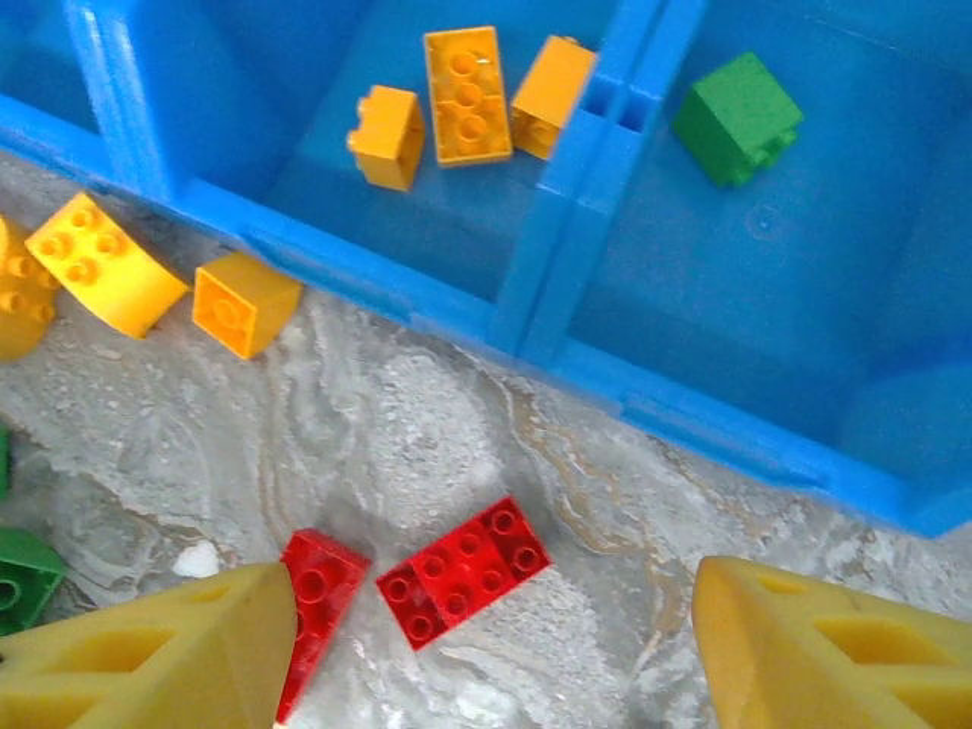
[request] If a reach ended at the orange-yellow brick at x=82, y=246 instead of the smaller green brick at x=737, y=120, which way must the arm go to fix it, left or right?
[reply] Right.
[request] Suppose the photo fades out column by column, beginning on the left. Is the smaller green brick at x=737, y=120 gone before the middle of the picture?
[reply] No.
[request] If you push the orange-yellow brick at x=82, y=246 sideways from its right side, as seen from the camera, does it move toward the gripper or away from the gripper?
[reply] Away from the gripper.
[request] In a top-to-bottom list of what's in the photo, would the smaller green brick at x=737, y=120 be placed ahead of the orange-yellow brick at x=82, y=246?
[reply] Yes.
